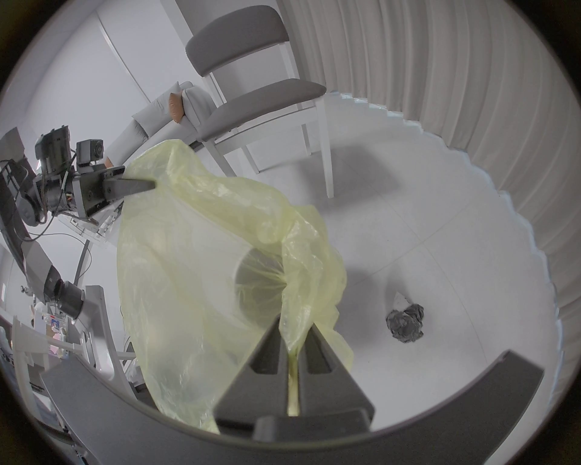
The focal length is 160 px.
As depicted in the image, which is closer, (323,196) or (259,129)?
(259,129)

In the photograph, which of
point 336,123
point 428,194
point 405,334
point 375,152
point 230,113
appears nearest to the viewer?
point 405,334

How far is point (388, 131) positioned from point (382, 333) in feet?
3.756

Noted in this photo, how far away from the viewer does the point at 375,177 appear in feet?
2.211

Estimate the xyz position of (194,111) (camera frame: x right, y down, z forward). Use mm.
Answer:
(-936, -1184, 1146)

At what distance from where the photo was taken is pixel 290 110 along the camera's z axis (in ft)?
1.204

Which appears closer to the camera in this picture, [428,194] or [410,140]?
[428,194]

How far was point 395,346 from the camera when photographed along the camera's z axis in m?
0.356

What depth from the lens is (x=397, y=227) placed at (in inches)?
21.09

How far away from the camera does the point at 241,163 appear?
1.040m

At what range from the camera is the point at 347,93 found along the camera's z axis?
1295 mm

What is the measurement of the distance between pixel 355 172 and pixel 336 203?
8.92 inches

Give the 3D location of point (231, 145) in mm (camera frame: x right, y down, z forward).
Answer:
(-173, -256, 407)

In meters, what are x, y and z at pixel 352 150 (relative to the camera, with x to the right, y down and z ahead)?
(0.359, -0.473, 0.811)

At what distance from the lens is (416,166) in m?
0.643

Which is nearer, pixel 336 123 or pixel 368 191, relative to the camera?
pixel 368 191

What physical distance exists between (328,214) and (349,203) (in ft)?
0.348

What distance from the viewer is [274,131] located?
0.400 metres

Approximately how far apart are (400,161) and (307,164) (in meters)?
0.513

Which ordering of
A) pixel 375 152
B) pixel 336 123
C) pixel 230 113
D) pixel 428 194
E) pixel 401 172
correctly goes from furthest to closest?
1. pixel 336 123
2. pixel 375 152
3. pixel 401 172
4. pixel 428 194
5. pixel 230 113

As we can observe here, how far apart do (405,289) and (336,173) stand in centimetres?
59.9

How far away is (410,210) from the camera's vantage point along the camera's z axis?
54.9 centimetres

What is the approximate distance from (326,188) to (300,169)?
0.208m
